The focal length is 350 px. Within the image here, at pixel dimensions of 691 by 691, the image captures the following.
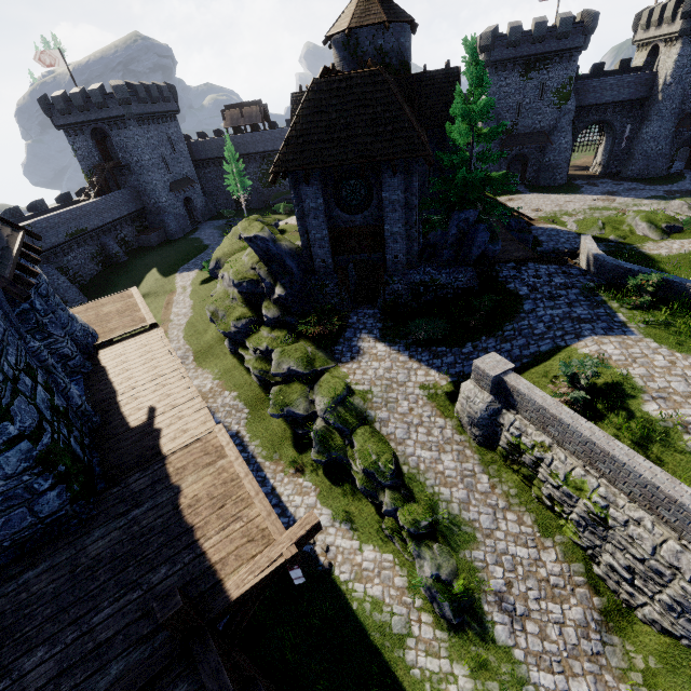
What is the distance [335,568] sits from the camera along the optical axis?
37.3 ft

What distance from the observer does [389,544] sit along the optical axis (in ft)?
38.7

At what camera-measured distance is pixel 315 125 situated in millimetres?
15289

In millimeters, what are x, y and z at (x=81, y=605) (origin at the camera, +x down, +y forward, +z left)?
(4524, 6020, 4599)

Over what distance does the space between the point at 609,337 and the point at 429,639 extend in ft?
38.0

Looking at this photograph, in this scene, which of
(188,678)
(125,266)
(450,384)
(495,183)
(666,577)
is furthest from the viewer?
(125,266)

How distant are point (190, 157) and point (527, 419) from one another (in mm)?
61942

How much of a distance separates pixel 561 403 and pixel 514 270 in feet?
29.6

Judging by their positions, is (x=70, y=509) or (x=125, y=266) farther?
(x=125, y=266)

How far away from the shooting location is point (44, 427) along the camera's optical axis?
23.3ft

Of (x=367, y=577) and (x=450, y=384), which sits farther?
(x=450, y=384)

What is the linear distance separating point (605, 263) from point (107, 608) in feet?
68.8

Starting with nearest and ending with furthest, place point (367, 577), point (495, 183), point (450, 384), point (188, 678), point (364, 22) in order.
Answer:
point (188, 678), point (367, 577), point (450, 384), point (495, 183), point (364, 22)

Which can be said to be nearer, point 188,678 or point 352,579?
point 188,678

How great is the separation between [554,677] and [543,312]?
1199 cm

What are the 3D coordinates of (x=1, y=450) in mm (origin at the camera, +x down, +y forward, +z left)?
(1872, 6145, 6116)

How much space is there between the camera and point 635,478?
8.59m

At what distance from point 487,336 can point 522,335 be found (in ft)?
4.54

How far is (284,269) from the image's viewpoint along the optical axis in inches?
734

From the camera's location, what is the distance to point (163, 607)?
4.97 metres

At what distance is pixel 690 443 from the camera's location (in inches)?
357

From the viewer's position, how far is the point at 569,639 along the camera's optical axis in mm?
9180

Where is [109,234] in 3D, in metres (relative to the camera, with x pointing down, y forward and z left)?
(-13.28, 41.47, 28.32)
